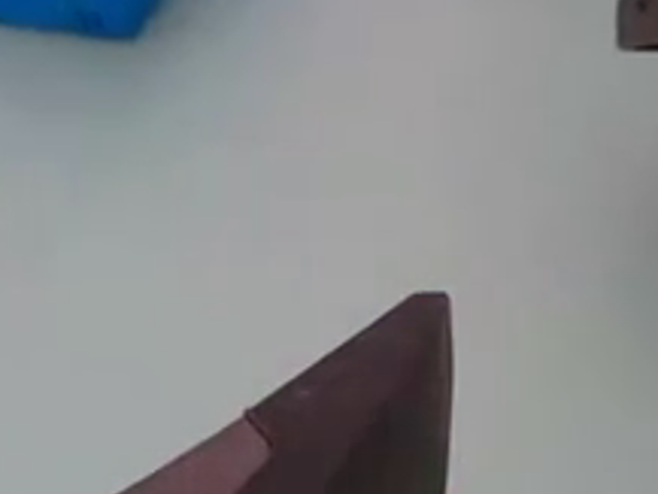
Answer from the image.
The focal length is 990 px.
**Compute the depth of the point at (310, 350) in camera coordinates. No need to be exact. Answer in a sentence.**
From where the picture was taken, the point at (310, 350) is about 12 inches away.

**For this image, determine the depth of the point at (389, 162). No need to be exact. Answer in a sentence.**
In camera coordinates, the point at (389, 162) has a depth of 14 inches.

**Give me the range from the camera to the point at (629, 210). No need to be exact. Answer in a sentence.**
In camera coordinates, the point at (629, 210) has a depth of 13 inches.

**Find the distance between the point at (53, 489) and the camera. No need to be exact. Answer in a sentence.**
From the lens, the point at (53, 489) is about 11 inches away.

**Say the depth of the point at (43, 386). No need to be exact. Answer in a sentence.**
The image puts the point at (43, 386) at a depth of 12 inches.

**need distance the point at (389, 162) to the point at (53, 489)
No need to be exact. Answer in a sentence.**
Measured point to point, the point at (389, 162) and the point at (53, 489) are 6 inches apart.

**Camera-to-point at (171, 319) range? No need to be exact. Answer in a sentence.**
In this image, the depth of the point at (171, 319) is roughly 13 inches.

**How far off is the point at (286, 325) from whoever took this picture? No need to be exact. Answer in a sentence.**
The point at (286, 325) has a depth from the camera of 12 inches.

